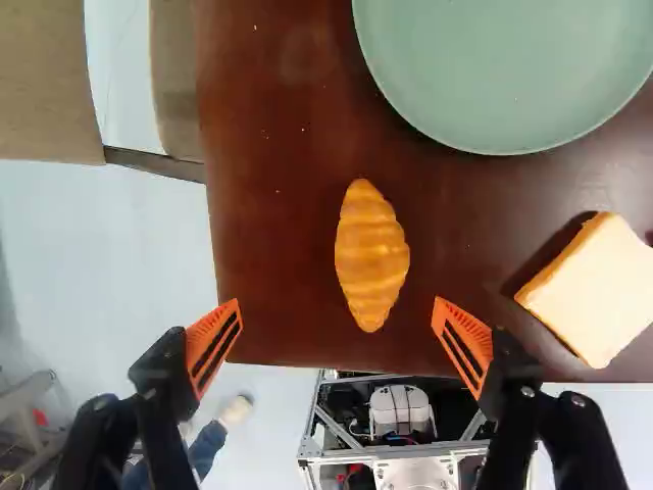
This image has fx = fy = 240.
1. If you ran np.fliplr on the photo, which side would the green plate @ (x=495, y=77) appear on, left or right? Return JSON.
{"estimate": "left"}
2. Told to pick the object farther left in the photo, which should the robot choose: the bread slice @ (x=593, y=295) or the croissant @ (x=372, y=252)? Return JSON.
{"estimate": "the croissant"}
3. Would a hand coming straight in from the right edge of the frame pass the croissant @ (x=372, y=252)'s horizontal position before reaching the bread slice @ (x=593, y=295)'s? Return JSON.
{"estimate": "no"}
